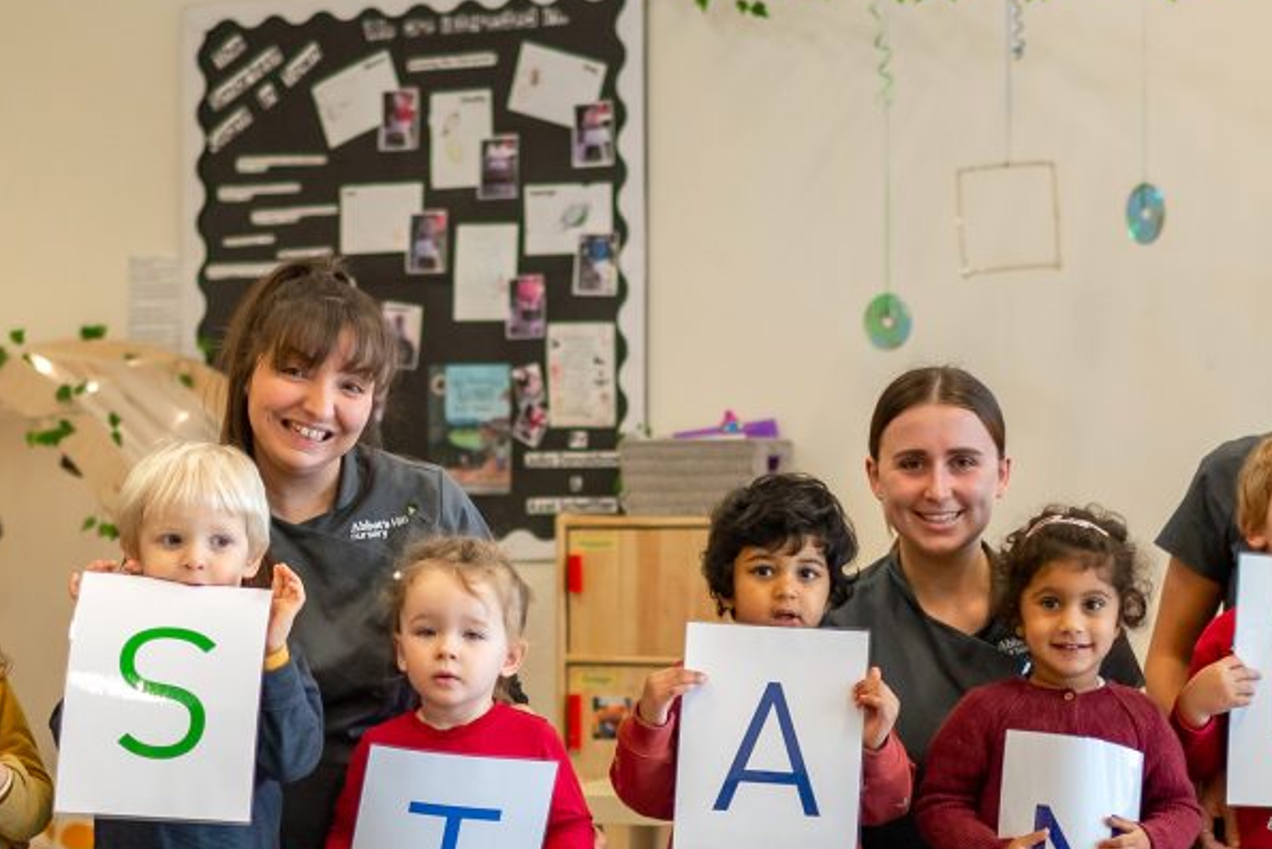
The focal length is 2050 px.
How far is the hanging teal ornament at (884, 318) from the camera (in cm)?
504.9
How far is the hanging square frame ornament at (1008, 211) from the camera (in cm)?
512.5
